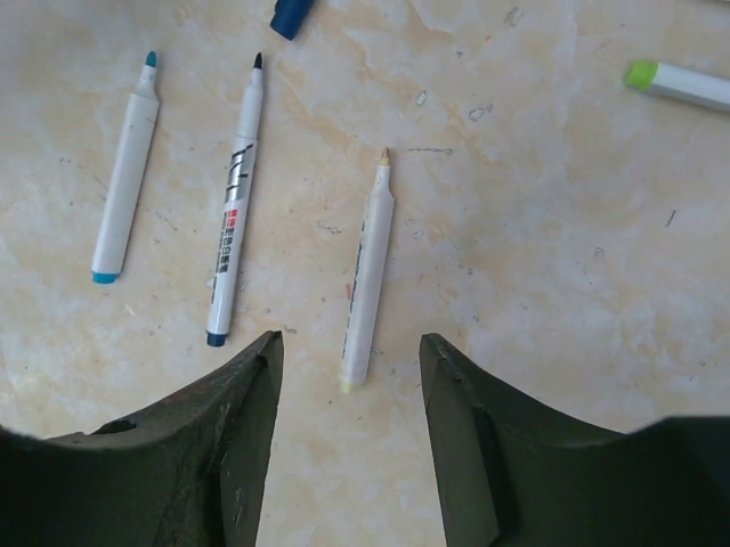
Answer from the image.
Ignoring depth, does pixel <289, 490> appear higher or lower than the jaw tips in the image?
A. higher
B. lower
B
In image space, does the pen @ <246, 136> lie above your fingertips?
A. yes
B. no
A
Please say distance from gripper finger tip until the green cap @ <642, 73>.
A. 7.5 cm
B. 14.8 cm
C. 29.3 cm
B
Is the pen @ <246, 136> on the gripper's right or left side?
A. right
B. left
B
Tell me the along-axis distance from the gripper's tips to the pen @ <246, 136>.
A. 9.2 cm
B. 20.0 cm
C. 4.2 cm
A
